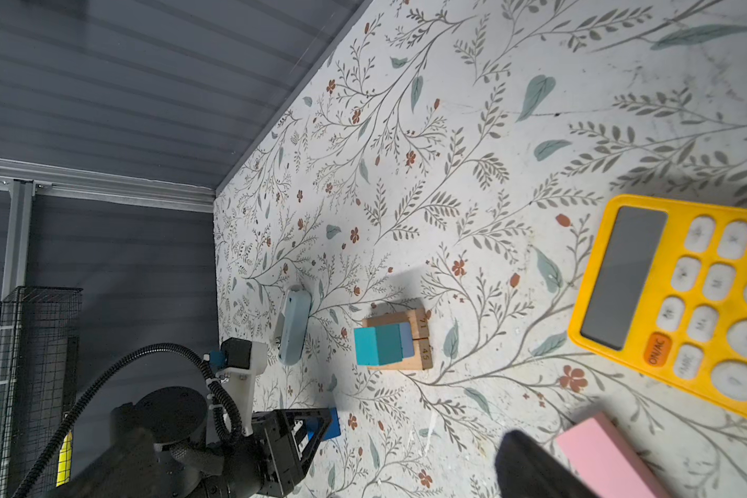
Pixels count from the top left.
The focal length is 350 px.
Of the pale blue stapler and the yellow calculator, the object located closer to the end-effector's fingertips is the yellow calculator.
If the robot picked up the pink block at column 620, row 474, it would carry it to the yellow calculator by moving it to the right in the frame.
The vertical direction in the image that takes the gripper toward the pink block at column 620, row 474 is down.
